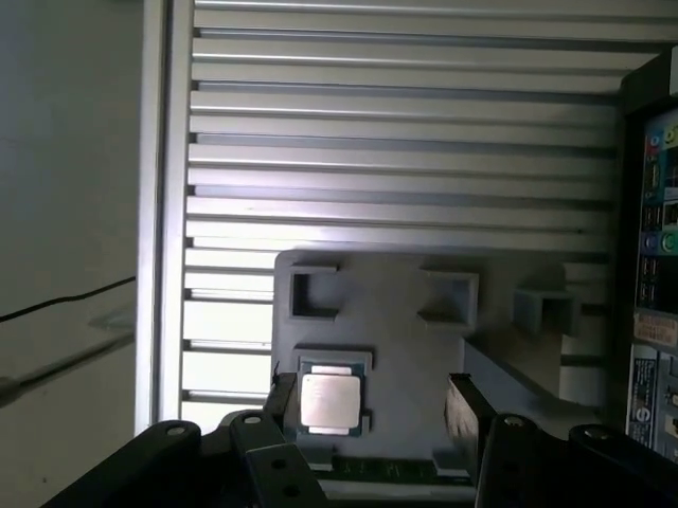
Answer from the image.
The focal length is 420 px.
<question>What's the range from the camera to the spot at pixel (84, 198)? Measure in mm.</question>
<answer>1162 millimetres</answer>
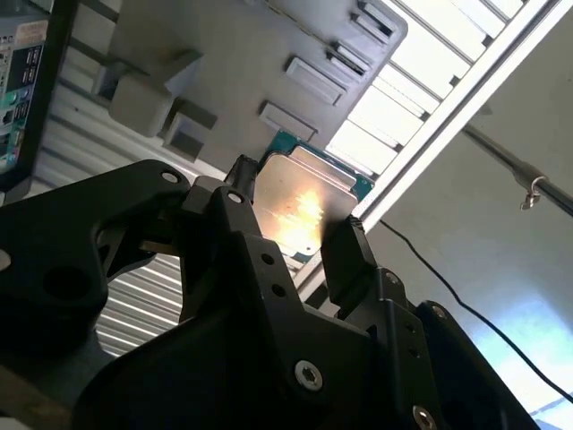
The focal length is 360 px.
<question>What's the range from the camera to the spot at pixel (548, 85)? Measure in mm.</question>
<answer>1151 millimetres</answer>
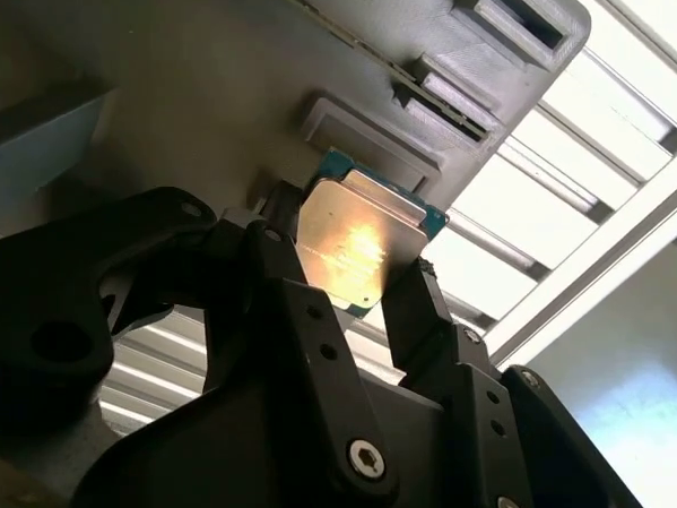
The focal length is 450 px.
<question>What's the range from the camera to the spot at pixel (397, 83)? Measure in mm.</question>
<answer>171 millimetres</answer>
